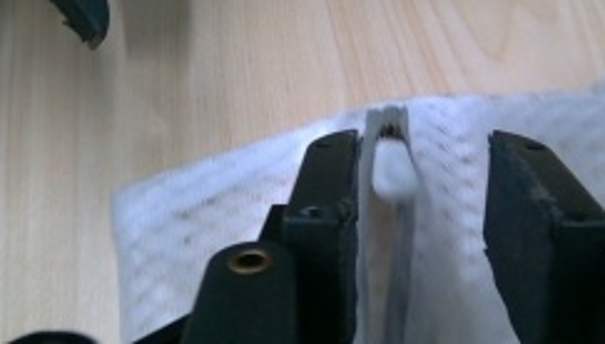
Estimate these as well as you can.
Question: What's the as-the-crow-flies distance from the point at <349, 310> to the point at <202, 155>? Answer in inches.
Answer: 3.8

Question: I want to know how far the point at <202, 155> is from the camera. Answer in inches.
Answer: 6.4

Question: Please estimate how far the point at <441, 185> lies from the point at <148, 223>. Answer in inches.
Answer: 3.2

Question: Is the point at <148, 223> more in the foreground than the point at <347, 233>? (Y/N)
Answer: N

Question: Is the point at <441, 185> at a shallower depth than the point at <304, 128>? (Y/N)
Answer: Y

